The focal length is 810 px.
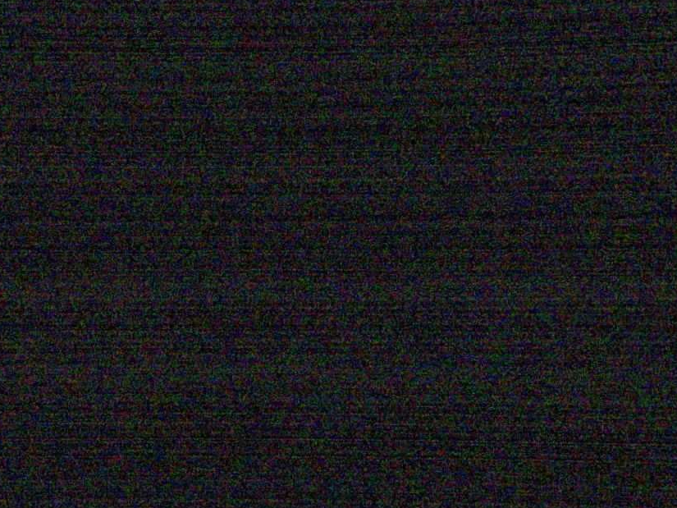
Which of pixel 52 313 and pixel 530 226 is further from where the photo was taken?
pixel 52 313

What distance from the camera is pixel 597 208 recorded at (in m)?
14.9

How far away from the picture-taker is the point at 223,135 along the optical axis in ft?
72.3

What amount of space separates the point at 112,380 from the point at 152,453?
6338 millimetres

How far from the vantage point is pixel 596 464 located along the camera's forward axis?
8.47 m

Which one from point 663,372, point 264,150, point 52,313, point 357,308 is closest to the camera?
point 663,372

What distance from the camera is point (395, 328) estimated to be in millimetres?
16802

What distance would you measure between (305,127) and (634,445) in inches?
515

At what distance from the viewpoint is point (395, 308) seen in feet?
56.5

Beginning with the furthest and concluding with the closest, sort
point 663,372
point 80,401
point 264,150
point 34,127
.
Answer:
1. point 34,127
2. point 264,150
3. point 663,372
4. point 80,401

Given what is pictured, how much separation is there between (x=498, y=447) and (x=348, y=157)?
11.7m

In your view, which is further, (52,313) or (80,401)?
(52,313)

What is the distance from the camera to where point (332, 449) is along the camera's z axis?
862cm

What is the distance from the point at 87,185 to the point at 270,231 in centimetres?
590

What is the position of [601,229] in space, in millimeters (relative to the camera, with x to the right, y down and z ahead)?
(4497, -382, 15460)

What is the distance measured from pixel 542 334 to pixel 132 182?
1224cm

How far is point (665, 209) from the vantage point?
1531cm

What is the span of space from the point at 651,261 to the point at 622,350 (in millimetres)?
1831

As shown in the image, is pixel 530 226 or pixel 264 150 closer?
pixel 530 226

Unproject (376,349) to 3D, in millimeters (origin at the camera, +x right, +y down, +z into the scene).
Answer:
(687, 1812, 16293)

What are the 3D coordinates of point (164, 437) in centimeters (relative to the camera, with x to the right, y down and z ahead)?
(-202, 206, 912)

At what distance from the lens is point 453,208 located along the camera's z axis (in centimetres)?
1746

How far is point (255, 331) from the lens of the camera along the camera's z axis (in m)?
17.8
